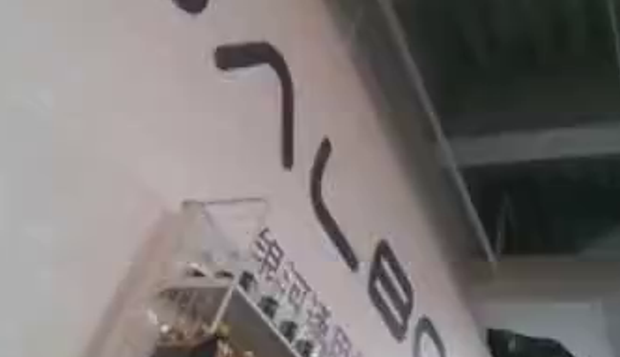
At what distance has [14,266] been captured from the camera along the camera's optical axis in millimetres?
1520

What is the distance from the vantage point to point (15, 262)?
1526mm

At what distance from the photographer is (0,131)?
1.53m

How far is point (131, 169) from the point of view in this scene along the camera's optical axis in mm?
1865

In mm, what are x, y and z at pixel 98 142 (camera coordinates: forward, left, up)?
(1769, 609, 101)

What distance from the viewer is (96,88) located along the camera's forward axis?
178.2 cm

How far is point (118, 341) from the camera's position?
174.2cm

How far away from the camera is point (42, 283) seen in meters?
1.58

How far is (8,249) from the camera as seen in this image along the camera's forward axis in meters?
1.51

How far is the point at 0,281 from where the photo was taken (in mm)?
1489
